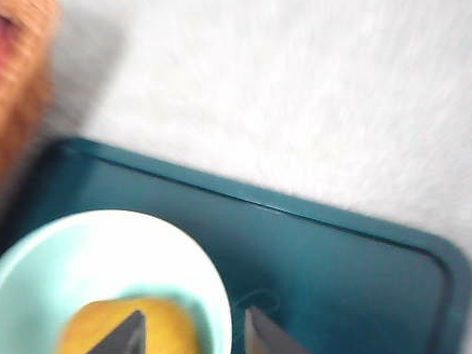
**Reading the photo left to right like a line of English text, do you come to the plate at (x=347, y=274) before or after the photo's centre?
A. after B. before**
A. after

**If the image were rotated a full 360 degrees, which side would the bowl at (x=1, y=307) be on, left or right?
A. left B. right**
A. left

